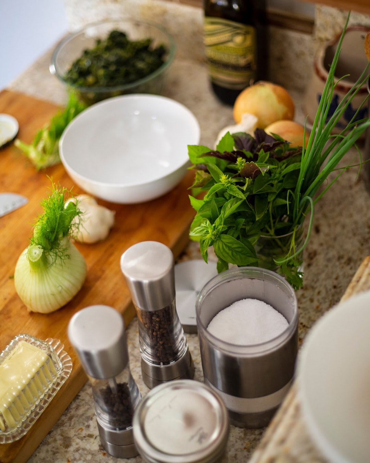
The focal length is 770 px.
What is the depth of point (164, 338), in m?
0.886
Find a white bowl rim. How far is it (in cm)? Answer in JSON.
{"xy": [114, 100], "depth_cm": 122.3}
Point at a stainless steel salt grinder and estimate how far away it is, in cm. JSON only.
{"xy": [107, 374], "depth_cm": 78.7}
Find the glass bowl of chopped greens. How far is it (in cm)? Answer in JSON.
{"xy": [114, 59], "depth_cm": 126.9}
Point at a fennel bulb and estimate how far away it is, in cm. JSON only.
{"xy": [51, 258], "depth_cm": 96.4}
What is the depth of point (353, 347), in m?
0.719
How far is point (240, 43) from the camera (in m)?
1.188
